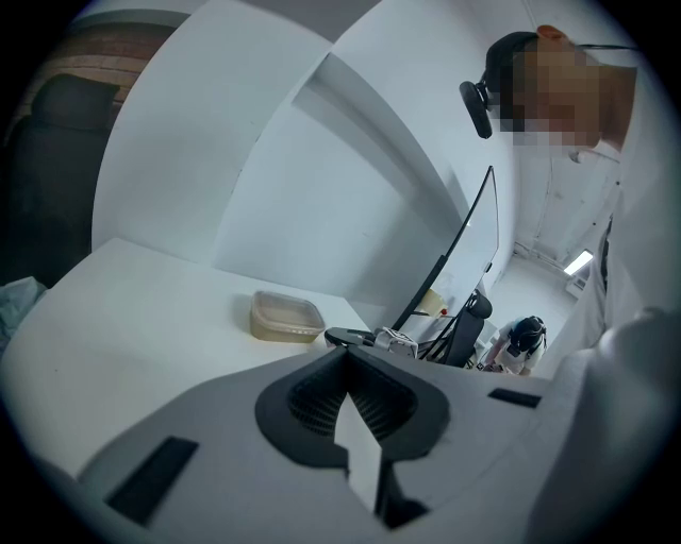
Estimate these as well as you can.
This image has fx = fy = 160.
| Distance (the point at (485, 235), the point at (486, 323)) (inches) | 52.1 |
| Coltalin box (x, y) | Not visible. |
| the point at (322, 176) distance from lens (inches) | 22.5 |
